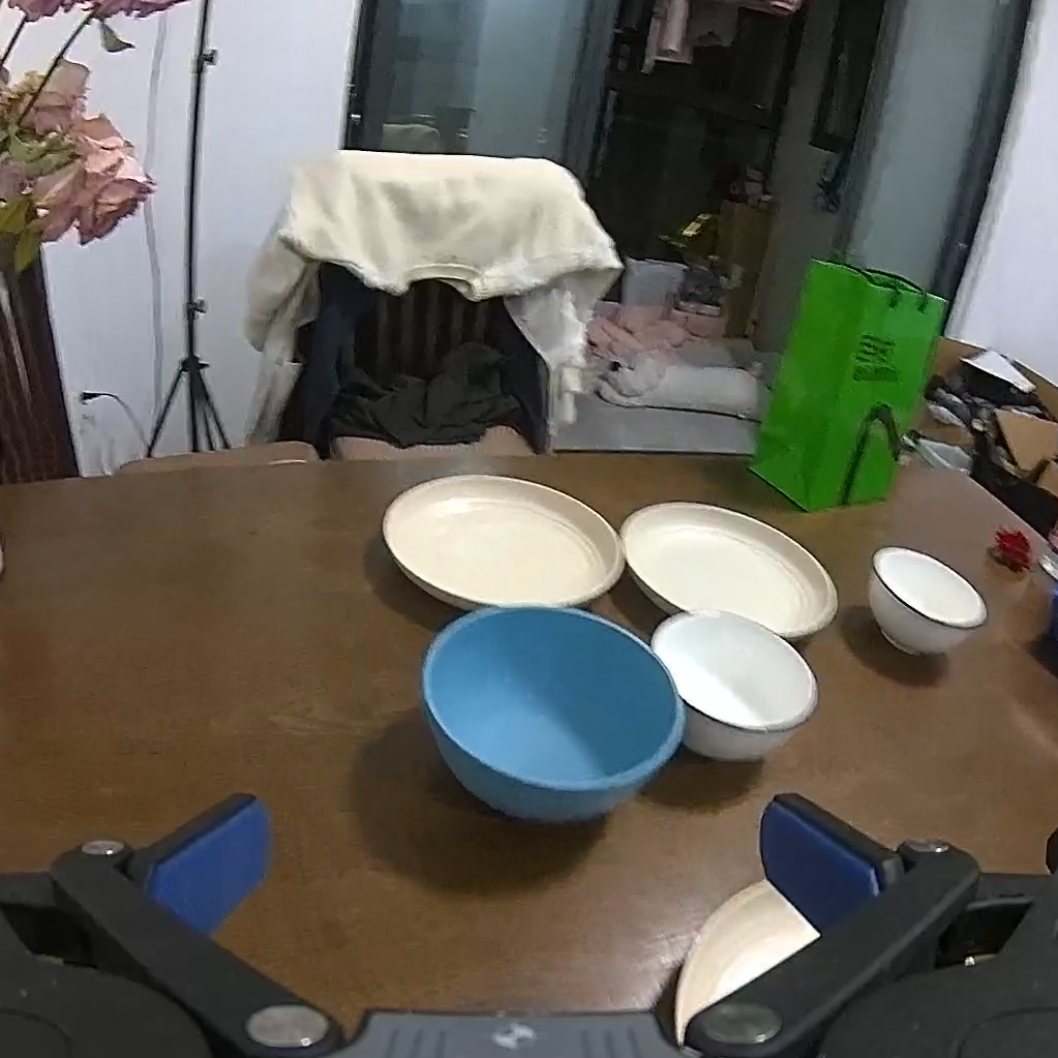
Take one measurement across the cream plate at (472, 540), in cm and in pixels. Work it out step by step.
True size ≈ 20.0 cm
Edges: (386, 544), (617, 538)
Size in pixels = √((617 − 386)² + (544 − 538)²) = 231 px
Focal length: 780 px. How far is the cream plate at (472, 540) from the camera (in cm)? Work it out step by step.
Distance = focal length × true size / size in pixels = 780 × 20.0 / 231 = 67.5 cm
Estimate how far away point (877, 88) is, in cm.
193.6
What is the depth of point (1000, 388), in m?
2.465
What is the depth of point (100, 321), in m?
1.420
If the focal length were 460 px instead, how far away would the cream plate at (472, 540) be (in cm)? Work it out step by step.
Distance = focal length × true size / size in pixels = 460 × 20.0 / 231 = 39.8 cm
